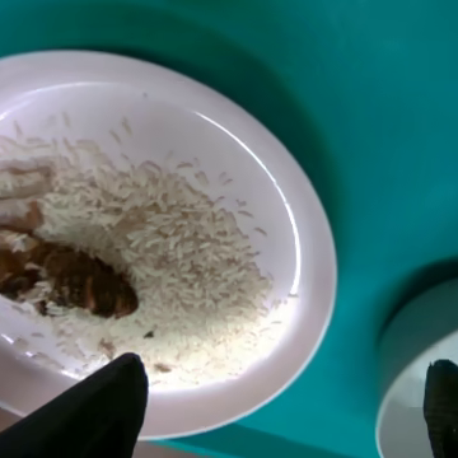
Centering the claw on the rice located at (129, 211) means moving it 0.064 m left and 0.005 m up.
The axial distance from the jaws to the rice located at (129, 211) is 0.083 m.
